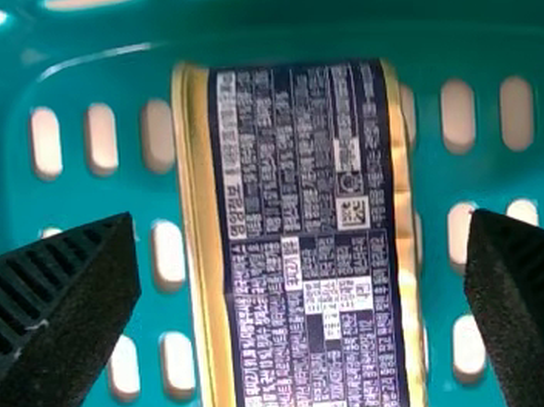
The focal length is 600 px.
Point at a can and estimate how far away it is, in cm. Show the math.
Location: (308, 272)
Opposite edges: (188, 268), (417, 246)
Size in the image = √((417 − 188)² + (268 − 246)²) = 230 px
True size ≈ 5.5 cm
Distance from the camera = focal length × true size / size in the image = 600 × 5.5 / 230 = 14.3 cm
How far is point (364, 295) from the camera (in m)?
0.141
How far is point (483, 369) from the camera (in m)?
0.192
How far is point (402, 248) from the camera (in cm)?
14.1
